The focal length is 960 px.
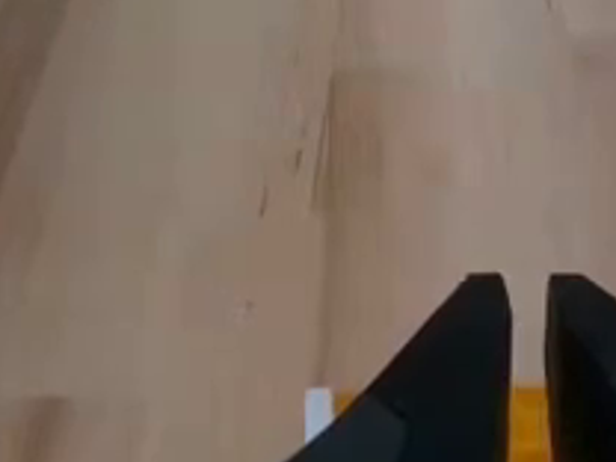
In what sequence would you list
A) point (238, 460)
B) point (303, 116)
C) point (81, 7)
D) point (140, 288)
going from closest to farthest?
point (238, 460)
point (140, 288)
point (303, 116)
point (81, 7)

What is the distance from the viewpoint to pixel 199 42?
0.393 meters

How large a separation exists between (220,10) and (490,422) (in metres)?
0.354

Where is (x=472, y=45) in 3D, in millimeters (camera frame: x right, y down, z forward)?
(67, -75, 381)

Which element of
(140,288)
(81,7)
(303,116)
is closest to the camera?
(140,288)

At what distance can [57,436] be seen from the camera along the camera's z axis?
0.294 meters

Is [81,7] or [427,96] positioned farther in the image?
[81,7]

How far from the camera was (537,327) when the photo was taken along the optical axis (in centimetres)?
30.2

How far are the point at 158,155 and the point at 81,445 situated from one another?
4.38 inches

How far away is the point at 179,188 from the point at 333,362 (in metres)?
0.090

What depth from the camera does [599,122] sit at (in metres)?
0.351

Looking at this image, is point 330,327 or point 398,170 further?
point 398,170

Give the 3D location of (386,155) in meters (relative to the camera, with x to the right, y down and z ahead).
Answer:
(0.029, -0.028, 0.350)

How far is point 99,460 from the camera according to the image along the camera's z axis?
0.947 ft

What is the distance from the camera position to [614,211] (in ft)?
1.069

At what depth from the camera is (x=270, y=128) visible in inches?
14.23

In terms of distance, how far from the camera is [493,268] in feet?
1.039

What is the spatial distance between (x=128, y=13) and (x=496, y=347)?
350 millimetres

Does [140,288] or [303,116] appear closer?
[140,288]

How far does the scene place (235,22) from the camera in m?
0.399

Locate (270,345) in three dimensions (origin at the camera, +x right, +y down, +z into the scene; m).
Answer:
(-0.010, 0.035, 0.307)

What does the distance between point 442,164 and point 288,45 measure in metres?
0.088

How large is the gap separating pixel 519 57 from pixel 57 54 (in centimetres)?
18.4
